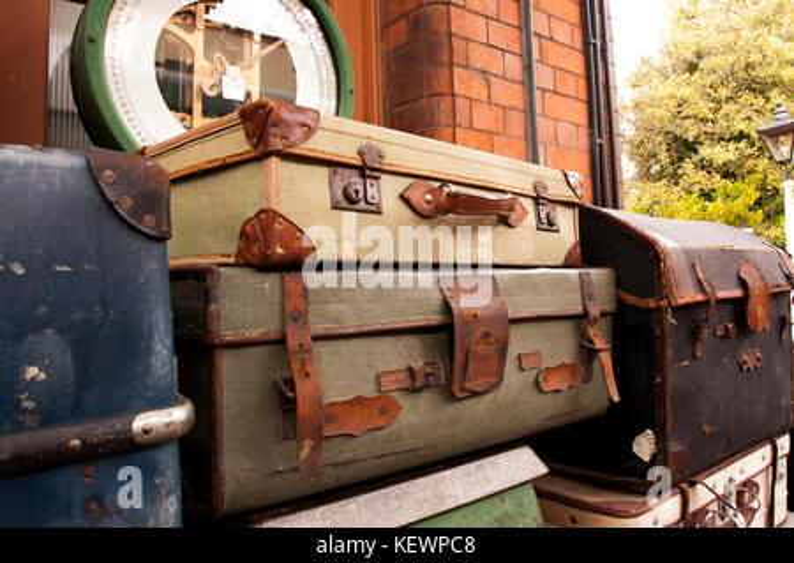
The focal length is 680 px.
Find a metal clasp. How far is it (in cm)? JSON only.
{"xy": [359, 182], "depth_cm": 103.7}
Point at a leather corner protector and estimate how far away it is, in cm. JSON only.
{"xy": [134, 189], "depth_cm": 73.2}
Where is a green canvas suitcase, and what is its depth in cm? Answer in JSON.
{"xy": [376, 371], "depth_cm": 100.0}
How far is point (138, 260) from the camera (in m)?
0.73
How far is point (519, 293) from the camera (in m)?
1.21
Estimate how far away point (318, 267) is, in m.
0.99
